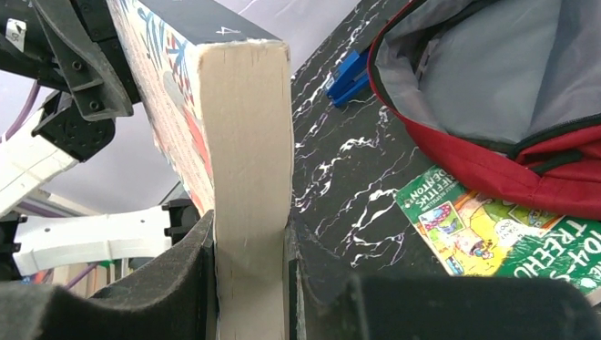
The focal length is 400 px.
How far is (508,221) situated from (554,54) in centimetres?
17.5

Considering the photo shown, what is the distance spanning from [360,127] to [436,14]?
0.605ft

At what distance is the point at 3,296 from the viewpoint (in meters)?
0.034

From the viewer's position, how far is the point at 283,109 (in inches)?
3.95

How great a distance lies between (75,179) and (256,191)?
2.663 feet

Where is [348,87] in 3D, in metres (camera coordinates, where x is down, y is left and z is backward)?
(-0.133, -0.076, -0.649)

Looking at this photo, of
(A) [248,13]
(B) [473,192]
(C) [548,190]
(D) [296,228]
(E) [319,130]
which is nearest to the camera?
(D) [296,228]

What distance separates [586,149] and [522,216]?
0.259 ft

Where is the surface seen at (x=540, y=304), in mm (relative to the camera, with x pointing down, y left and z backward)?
(11, -20, -34)

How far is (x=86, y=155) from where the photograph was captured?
397mm

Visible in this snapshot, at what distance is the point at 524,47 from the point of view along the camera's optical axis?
48.0 centimetres

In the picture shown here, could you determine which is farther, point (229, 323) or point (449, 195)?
point (449, 195)

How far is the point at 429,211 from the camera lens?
17.79 inches

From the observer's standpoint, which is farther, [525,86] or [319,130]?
[319,130]

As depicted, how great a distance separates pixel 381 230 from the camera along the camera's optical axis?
1.677 feet

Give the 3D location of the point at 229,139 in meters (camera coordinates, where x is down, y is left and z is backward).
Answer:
(-0.008, 0.017, -0.095)

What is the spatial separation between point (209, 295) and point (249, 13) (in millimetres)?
706

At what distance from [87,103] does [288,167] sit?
0.725 feet

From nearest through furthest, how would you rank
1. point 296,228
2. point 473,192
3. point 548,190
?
point 296,228
point 548,190
point 473,192

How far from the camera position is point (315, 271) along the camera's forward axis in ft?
0.284

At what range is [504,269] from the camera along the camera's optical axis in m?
0.374

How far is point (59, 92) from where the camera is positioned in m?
0.388
